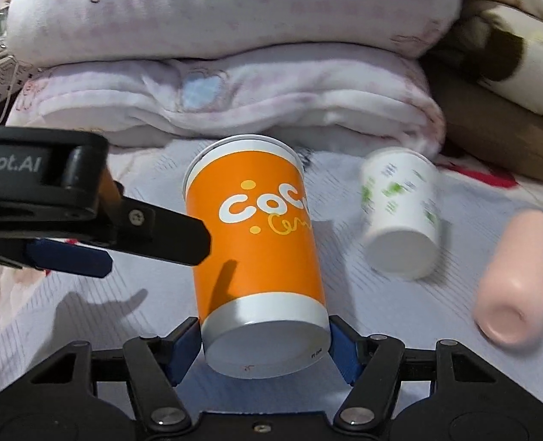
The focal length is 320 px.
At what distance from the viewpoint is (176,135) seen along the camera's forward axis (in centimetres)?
38.0

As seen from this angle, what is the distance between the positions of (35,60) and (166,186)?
12.63 inches

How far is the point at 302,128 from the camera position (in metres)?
0.34

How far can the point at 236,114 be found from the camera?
0.33 meters

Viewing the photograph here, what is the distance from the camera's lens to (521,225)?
0.19m

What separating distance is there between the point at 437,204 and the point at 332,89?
6.29 inches

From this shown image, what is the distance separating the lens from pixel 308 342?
4.69 inches

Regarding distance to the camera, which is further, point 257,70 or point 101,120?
point 101,120

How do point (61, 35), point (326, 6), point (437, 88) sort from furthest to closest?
point (437, 88)
point (61, 35)
point (326, 6)

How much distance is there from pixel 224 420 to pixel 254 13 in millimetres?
332

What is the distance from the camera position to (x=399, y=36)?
0.919 ft

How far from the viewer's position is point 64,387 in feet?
0.18

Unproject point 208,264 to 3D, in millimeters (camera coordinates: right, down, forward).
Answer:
(-26, 18, 132)

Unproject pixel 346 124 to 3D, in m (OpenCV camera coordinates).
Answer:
(0.078, -0.101, 0.318)

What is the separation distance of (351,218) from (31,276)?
299 millimetres

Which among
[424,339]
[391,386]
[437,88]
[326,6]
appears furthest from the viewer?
[437,88]

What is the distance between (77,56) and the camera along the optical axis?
32.9 centimetres

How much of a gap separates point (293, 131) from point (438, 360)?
0.976ft

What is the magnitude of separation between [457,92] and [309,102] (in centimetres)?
23.9

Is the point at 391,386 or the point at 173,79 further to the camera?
the point at 173,79

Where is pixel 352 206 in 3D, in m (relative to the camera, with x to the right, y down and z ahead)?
(0.070, -0.013, 0.272)

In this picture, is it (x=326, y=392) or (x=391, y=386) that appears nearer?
(x=391, y=386)

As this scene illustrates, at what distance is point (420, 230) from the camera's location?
0.605ft
